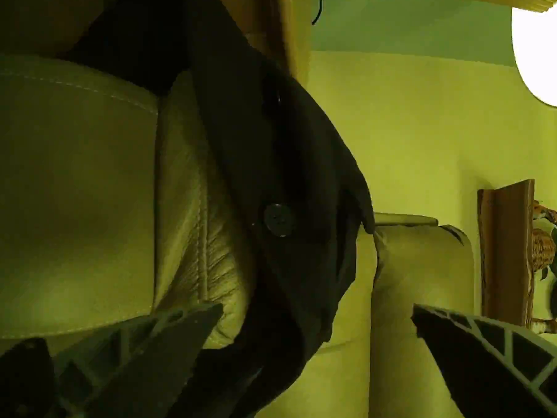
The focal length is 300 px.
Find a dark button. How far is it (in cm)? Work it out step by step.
Pixel: (278, 219)
Opposite edges: (278, 237), (280, 203)
Size in pixels = sqrt((280 - 278)**2 + (237 - 203)**2) = 34 px
True size ~ 2.0 cm
Distance from the camera = focal length * true size / size in pixels = 300 * 2.0 / 34 = 17.6 cm
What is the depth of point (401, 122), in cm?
125.9
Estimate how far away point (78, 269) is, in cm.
13.2
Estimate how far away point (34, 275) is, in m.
0.115
